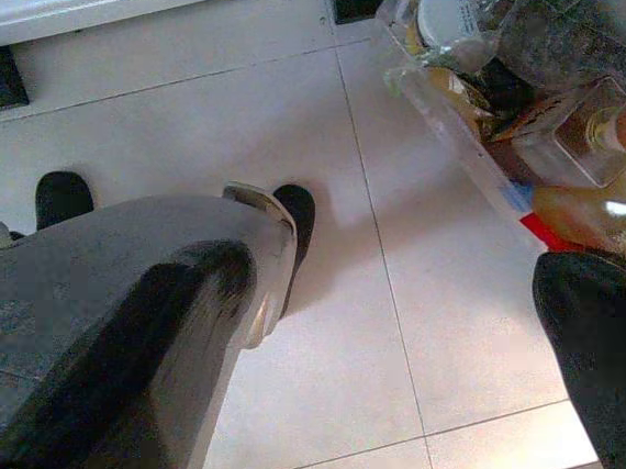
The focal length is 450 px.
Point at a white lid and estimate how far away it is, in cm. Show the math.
Pixel: (445, 12)
Edge pixels: (418, 14), (470, 1)
Size in pixels = √((470 - 418)² + (14 - 1)²) = 54 px
Physical size ≈ 4.9 cm
Depth = focal length × physical size / size in pixels = 450 × 4.9 / 54 = 40.8 cm
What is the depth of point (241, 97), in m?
0.612
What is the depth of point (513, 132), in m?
0.388
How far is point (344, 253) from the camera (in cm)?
63.8
